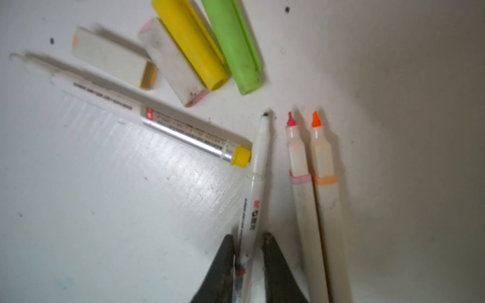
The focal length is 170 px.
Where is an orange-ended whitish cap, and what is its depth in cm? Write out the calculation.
Pixel: (110, 57)
Edges: (107, 72), (119, 45)
Span in the image = √((119 - 107)² + (72 - 45)²) = 30 px
Actual span ≈ 1.3 cm
Depth = focal length · actual span / span in the image = 170 · 1.3 / 30 = 7.4 cm
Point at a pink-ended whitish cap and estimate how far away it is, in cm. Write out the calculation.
Pixel: (170, 60)
Edges: (158, 71), (183, 54)
Span in the image = √((183 - 158)² + (71 - 54)²) = 30 px
Actual span ≈ 1.4 cm
Depth = focal length · actual span / span in the image = 170 · 1.4 / 30 = 7.9 cm
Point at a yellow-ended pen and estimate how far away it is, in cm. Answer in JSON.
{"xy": [157, 123], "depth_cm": 8.2}
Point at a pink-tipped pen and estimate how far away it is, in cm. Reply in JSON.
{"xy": [298, 168], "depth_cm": 7.8}
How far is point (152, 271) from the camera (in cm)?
10.5
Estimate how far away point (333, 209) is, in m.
0.079
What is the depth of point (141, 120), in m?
0.083
